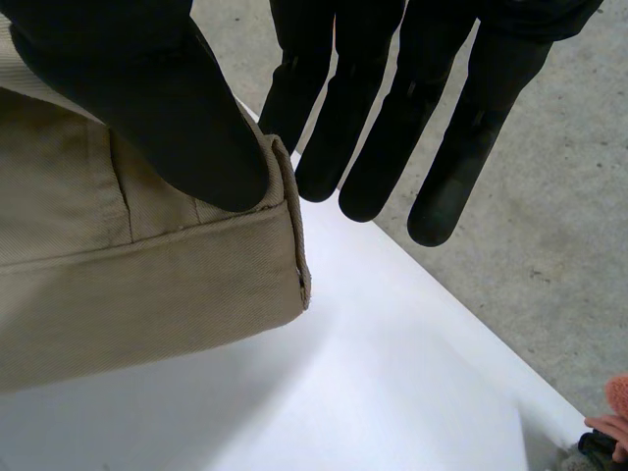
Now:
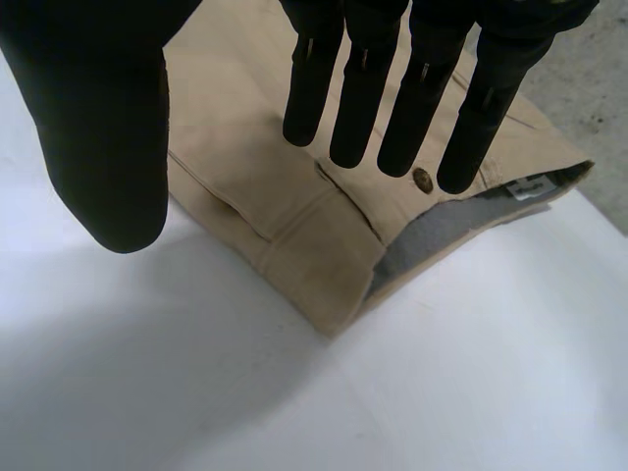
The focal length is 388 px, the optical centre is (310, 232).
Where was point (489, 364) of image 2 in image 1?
out of view
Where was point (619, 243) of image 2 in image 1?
[446, 303]
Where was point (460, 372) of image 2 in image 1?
out of view
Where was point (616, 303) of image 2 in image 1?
[453, 381]
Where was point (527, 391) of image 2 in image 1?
out of view
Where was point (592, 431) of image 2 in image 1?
out of view
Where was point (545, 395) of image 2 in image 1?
out of view
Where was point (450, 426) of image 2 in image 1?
out of view
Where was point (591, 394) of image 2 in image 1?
out of view
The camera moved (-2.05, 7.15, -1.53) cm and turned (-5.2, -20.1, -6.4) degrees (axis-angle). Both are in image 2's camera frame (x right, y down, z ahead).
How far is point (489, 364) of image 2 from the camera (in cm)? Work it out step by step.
Same point in image 1: out of view, so can't triangulate
Depth ≈ 19.5 cm
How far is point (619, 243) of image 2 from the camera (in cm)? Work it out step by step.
Same point in image 1: (446, 303)
Lens distortion: small
Corrected for the turn = (446, 303) rotated by (5.2, 20.1, 6.4) degrees = (615, 304)
Shift in y = 304 − 243 = 61 px
Pixels from centre = 304 − 232 = 72 px
Depth = (focal length × move down − pixels from centre × move ahead) / shift = (388 × 7.15 − 72 × (-1.53)) / 61 = (2774.2 − (-110.16)) / 61 = 2884.36 / 61 = 47.3 cm
